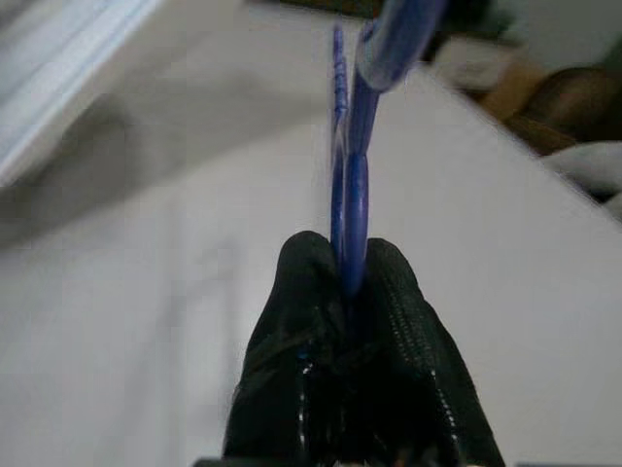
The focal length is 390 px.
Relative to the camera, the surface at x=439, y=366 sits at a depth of 61 mm.
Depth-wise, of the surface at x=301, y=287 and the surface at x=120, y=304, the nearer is the surface at x=301, y=287.
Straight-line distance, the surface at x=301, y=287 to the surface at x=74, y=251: 173 mm.
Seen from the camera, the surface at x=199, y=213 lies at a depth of 239 mm.
